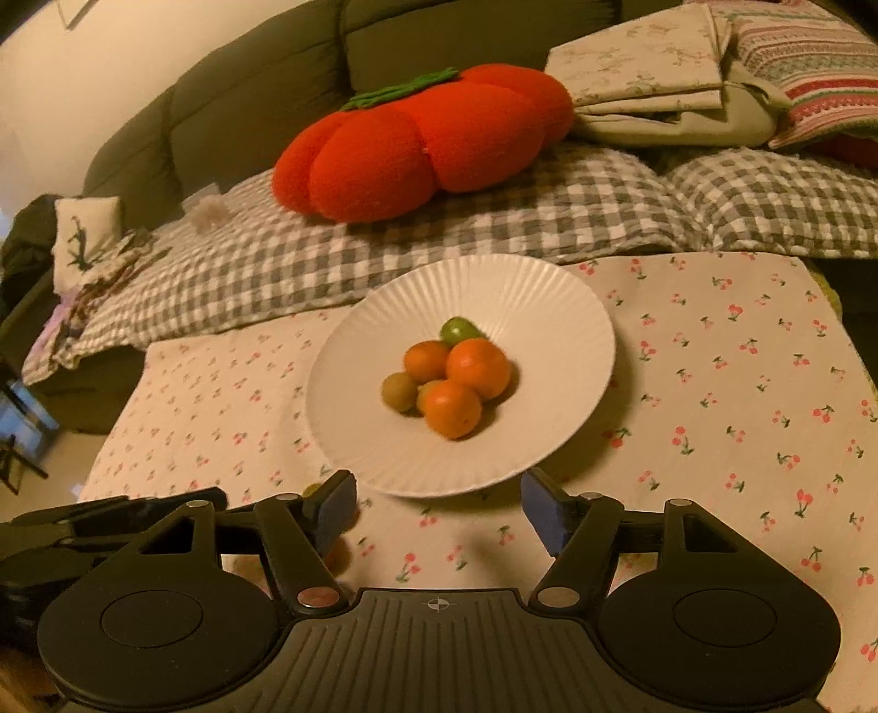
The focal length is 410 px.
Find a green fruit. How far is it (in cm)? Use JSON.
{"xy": [455, 330], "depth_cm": 29.5}
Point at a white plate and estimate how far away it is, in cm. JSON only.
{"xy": [532, 307], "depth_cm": 29.7}
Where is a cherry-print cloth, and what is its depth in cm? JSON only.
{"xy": [739, 405], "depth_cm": 21.5}
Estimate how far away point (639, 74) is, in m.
0.360
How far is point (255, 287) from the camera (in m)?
0.433
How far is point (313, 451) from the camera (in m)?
0.299
